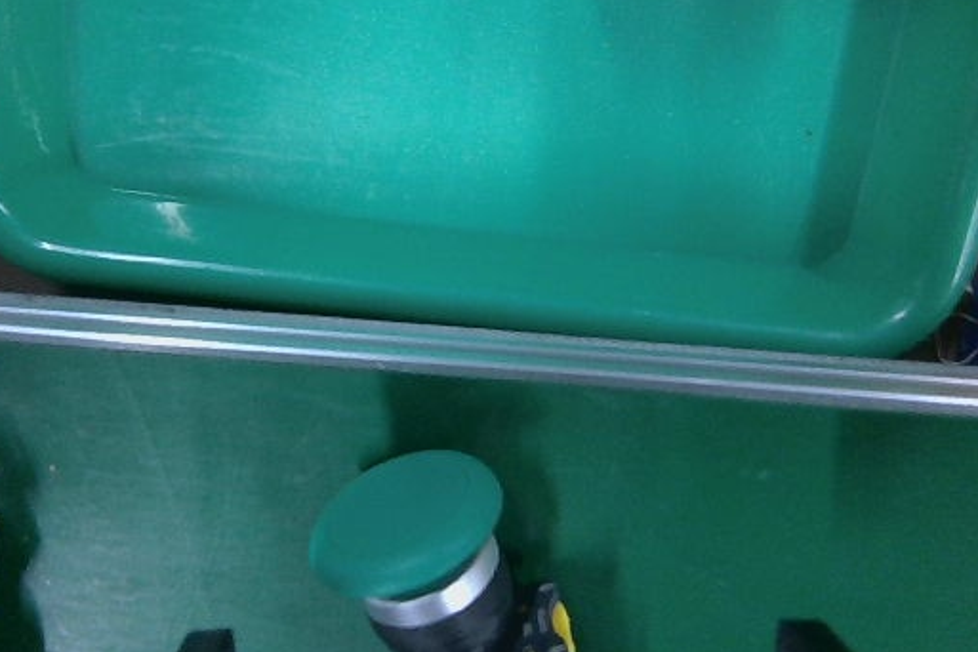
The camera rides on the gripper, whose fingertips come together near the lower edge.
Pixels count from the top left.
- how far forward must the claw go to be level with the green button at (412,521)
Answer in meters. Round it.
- 0.02 m
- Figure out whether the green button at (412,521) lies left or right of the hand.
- left
